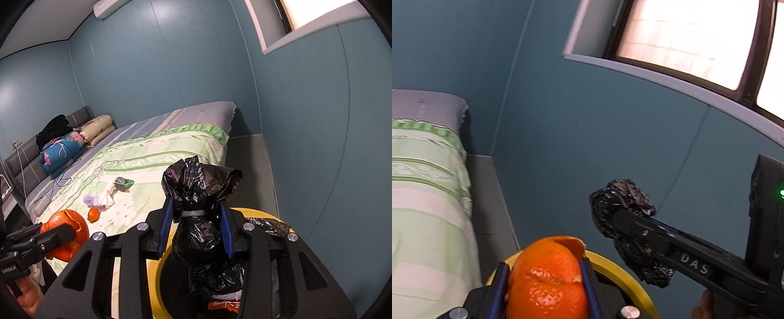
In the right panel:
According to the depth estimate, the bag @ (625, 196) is 22.2 cm from the camera.
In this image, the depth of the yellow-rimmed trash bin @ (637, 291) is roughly 35.4 cm.
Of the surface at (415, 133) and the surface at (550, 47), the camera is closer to the surface at (415, 133).
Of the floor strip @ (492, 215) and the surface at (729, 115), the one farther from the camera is the floor strip @ (492, 215).
